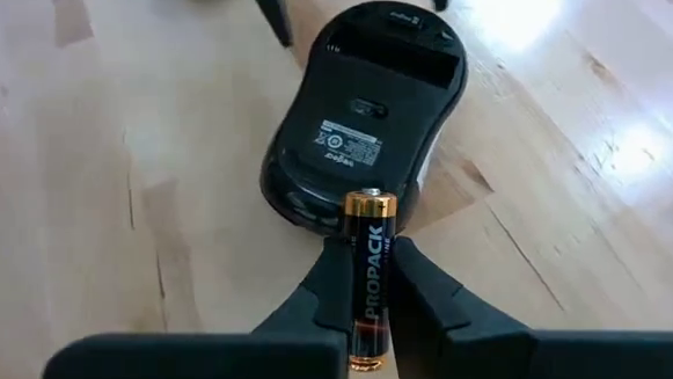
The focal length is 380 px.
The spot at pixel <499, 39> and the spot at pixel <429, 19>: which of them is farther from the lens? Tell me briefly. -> The spot at pixel <499, 39> is further.
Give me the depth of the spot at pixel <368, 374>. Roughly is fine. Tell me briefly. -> Somewhere near 0.13 metres.
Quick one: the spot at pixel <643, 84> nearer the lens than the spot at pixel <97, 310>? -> No.
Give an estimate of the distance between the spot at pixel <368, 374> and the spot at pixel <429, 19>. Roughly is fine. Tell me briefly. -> Around 0.14 metres, point to point.
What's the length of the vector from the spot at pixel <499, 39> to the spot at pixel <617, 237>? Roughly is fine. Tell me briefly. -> It comes to 0.11 metres.
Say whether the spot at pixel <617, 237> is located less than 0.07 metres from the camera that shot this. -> No.
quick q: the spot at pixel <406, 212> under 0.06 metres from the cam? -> No.
